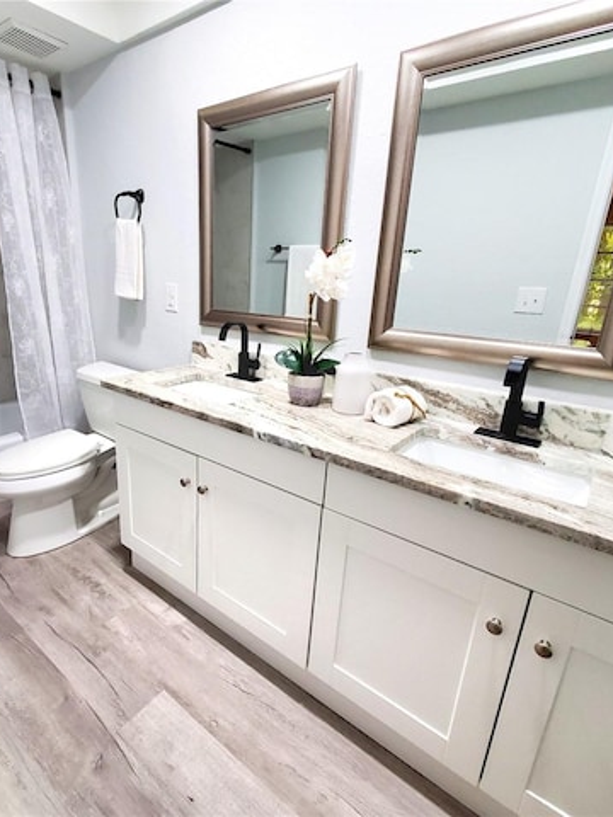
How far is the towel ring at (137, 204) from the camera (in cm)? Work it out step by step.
Edges: (138, 188), (138, 222)
Physical size ≈ 15.9 cm
Apparent size = 222 − 188 = 34 px
Focal length ≈ 420 px
Depth = focal length × physical size / apparent size = 420 × 15.9 / 34 = 196.4 cm
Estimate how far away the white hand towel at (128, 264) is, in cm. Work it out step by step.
Edges: (129, 218), (129, 300)
Physical size ≈ 38.5 cm
Apparent size = 300 − 218 = 82 px
Depth = focal length × physical size / apparent size = 420 × 38.5 / 82 = 197.2 cm
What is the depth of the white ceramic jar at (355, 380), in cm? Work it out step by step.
Edges: (356, 351), (350, 415)
Physical size ≈ 19.4 cm
Apparent size = √((356 − 350)² + (415 − 351)²) = 64 px
Depth = focal length × physical size / apparent size = 420 × 19.4 / 64 = 127.3 cm
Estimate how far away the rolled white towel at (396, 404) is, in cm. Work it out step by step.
Edges: (364, 416), (424, 397)
Physical size ≈ 17.9 cm
Apparent size = √((424 − 364)² + (416 − 397)²) = 63 px
Depth = focal length × physical size / apparent size = 420 × 17.9 / 63 = 119.3 cm
